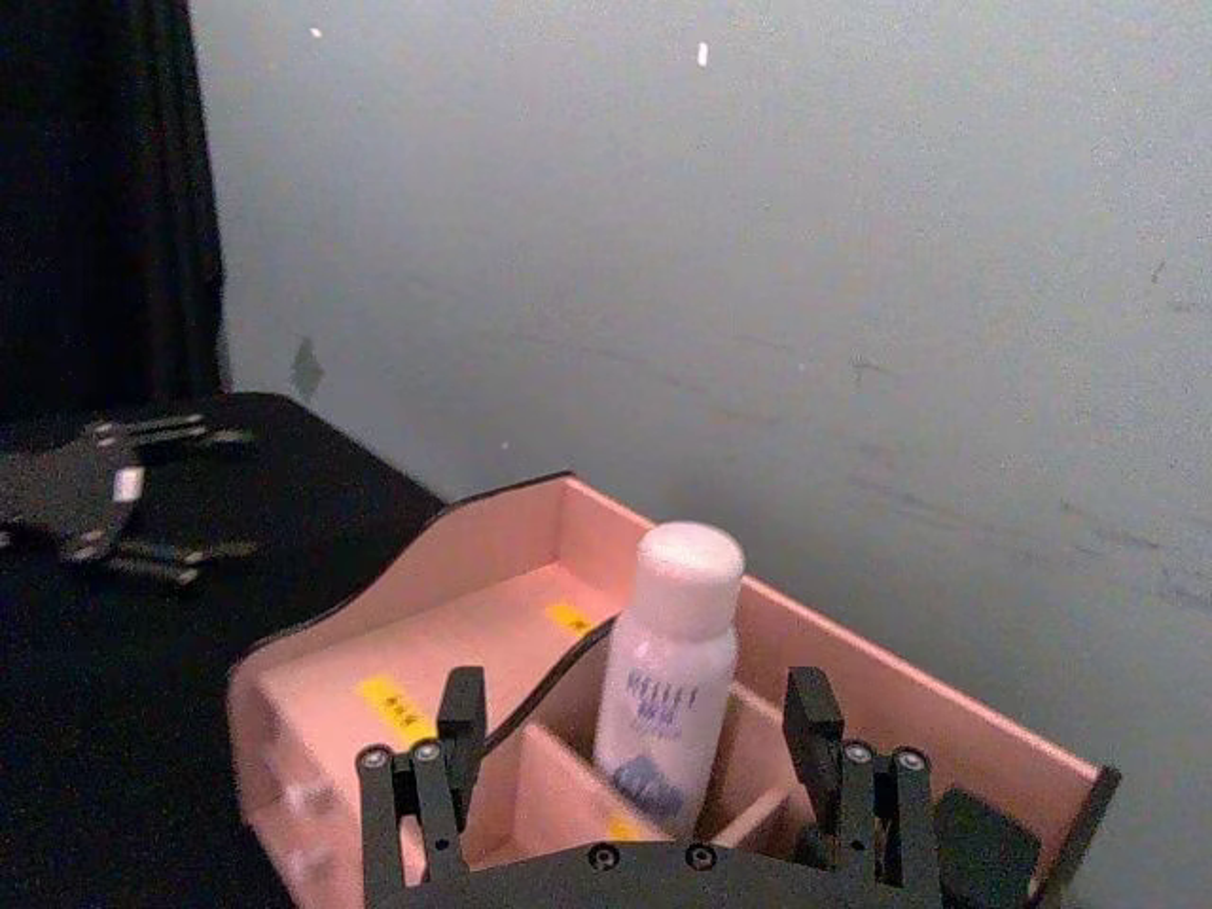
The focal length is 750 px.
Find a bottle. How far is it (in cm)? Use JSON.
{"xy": [671, 663], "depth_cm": 24.0}
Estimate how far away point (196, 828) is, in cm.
33.9
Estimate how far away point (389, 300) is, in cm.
67.2
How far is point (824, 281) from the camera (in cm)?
38.2
